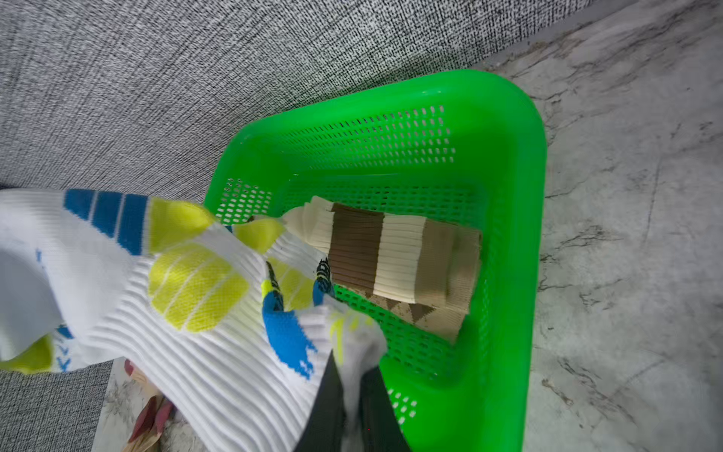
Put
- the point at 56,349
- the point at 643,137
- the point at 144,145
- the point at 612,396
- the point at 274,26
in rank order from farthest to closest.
the point at 144,145 → the point at 274,26 → the point at 643,137 → the point at 612,396 → the point at 56,349

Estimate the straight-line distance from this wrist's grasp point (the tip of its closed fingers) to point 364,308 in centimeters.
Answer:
19.1

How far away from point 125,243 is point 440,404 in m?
0.248

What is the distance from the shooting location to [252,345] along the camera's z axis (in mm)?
124

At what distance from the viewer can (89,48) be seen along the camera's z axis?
0.888ft

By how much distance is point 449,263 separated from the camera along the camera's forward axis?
0.740ft

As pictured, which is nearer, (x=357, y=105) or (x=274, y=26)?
(x=357, y=105)

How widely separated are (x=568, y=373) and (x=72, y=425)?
3.086 feet

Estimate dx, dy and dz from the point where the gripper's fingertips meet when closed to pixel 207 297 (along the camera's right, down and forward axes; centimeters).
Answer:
(-7.6, -1.3, 3.7)

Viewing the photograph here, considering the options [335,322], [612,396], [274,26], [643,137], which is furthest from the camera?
[274,26]

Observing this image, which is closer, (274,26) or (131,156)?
(274,26)

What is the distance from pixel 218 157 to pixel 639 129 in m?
0.520

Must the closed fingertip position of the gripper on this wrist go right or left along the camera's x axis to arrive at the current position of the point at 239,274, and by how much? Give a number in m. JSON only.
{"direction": "left", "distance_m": 0.065}

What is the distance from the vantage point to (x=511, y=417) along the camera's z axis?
0.122 m

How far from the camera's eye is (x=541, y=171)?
14.5 cm

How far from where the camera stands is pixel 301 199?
1.234 feet

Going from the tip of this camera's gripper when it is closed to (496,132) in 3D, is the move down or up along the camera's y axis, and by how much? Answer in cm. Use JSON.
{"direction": "up", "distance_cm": 10.8}

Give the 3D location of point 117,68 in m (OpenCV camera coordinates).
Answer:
(-0.271, -0.163, 0.292)

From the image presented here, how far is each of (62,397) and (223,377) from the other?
80.9 centimetres

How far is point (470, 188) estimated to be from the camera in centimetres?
24.4

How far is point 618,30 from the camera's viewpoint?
0.221 m

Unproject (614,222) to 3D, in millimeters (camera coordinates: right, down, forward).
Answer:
(197, 2, 189)

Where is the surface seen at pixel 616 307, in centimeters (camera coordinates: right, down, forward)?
(18.6, 5.8, 17.7)

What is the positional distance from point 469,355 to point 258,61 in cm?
34.9

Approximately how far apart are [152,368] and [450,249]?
0.712ft

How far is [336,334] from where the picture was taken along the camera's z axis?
8.8 centimetres

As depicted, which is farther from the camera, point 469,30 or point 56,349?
point 469,30
